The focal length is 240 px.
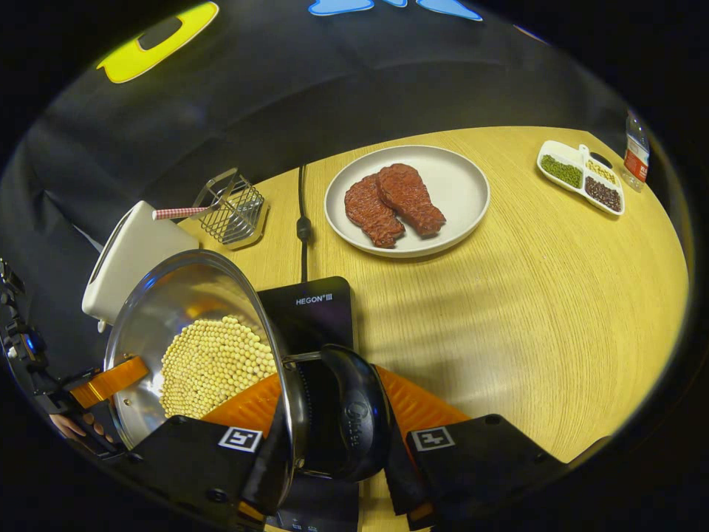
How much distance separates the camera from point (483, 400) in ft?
0.484

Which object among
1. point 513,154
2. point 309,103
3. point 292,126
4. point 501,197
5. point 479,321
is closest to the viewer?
point 479,321

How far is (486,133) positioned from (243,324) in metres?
0.516

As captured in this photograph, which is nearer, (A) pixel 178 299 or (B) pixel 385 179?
(A) pixel 178 299

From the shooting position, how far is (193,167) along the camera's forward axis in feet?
1.350

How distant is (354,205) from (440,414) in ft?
0.871

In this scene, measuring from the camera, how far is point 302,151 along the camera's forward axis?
1.375 ft

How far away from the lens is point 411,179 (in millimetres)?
283

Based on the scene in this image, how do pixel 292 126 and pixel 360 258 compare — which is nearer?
pixel 360 258

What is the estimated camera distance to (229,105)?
0.961ft

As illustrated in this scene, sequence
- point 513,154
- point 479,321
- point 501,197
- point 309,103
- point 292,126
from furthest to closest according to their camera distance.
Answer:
point 292,126
point 309,103
point 513,154
point 501,197
point 479,321

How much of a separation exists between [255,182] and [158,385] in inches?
19.11

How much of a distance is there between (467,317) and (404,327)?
0.198 ft

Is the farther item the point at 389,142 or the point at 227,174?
the point at 389,142

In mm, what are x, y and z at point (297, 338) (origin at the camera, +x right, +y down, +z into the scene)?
(-46, 67, 181)

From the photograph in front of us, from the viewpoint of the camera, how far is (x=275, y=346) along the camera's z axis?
10.2cm

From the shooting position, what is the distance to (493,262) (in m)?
0.214

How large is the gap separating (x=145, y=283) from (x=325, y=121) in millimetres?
411

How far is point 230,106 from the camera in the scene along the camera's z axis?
0.297 metres

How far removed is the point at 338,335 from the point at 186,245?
1.184 ft

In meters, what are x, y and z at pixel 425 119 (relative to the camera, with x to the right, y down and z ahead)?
(0.143, -0.317, 0.358)

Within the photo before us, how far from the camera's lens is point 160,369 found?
18.4cm

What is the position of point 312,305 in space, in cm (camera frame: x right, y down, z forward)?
(-3.5, 3.8, 19.5)
